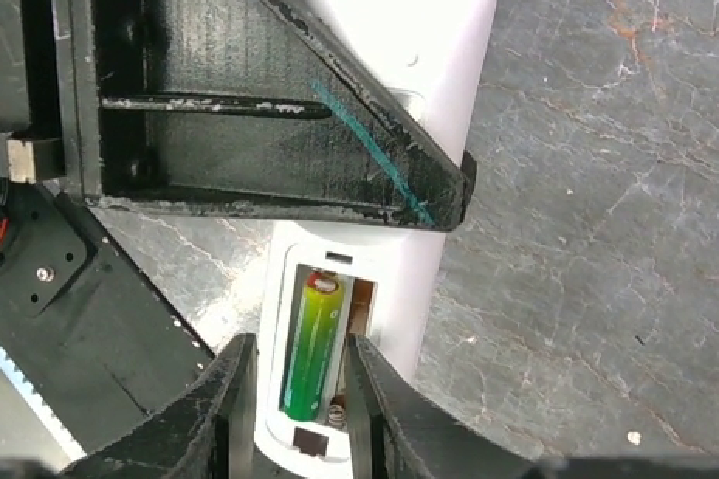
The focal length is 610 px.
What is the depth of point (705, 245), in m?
0.310
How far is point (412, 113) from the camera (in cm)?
13.1
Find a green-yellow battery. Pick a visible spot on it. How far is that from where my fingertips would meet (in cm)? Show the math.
Where the fingertips would meet: at (298, 348), depth ≈ 14.9 cm
Green-yellow battery: at (321, 299), depth ≈ 15.3 cm
Ahead = object depth − fingertip depth = 15.3 − 14.9 = 0.4 cm
Right of the fingertips ≈ 0.6 cm
Down from the fingertips ≈ -1.2 cm
Total distance = √(ahead² + right² + down²) = √(0.4² + 0.6² + (-1.2)²) = 1.4 cm
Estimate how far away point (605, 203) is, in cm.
32.3
